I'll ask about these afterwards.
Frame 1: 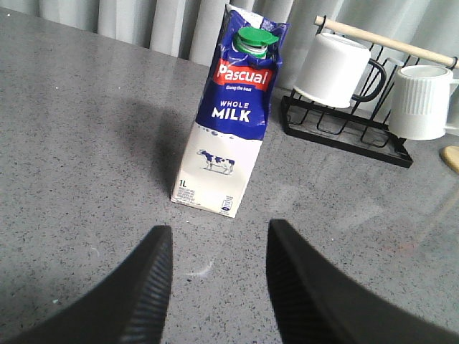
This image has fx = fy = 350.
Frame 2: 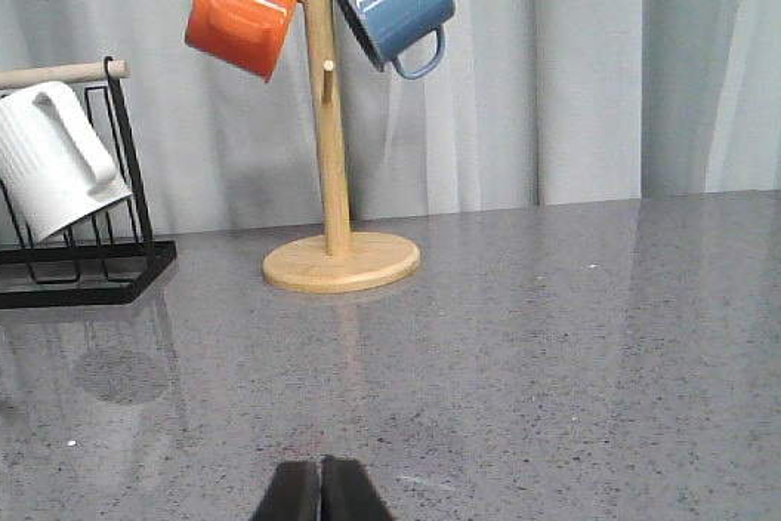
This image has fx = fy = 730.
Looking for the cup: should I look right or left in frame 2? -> left
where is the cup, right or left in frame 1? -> right
